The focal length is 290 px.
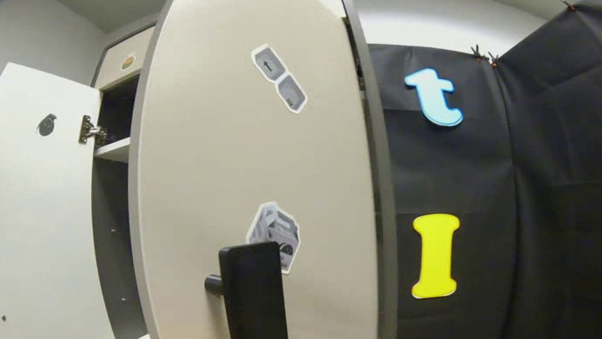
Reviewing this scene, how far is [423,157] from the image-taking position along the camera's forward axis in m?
0.887

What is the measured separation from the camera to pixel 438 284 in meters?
0.757

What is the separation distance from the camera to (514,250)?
0.721 metres

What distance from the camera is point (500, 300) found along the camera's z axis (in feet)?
2.239

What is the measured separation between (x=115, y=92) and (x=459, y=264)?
111.3 centimetres

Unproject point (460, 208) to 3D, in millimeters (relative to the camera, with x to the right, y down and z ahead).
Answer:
(531, 120, 814)

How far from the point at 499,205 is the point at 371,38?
0.915m

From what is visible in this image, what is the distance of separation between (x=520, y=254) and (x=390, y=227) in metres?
0.800

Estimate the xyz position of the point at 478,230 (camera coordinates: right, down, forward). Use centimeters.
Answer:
(59.5, 20.1, 77.8)

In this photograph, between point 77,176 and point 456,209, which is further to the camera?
point 456,209

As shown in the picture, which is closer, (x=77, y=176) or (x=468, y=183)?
(x=77, y=176)

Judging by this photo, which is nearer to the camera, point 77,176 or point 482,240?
point 77,176

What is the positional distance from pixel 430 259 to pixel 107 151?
946 millimetres

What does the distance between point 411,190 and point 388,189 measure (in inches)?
24.70

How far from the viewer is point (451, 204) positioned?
32.45 inches

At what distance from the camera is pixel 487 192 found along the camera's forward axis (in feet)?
2.639

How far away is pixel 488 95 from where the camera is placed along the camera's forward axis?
89.2 centimetres

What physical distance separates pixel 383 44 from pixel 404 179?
2.202 feet

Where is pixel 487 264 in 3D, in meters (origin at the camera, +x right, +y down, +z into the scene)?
(0.637, 0.324, 0.736)

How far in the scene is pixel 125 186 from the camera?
0.539 m

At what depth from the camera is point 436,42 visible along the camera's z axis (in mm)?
1019
